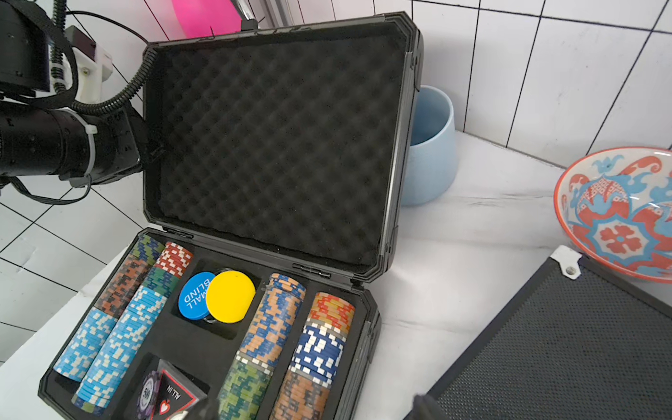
Input: Nearer to camera: point column 645, row 153, or point column 560, row 161?
Output: point column 645, row 153
Input: Point column 459, row 140 or point column 297, row 128, farther from camera?
Output: point column 459, row 140
Input: camera to point column 615, row 132 distance pls
Use cm. Digits only.
Output: 32.6
Input: hey which is further back, point column 9, row 381 or point column 50, row 39
Output: point column 9, row 381
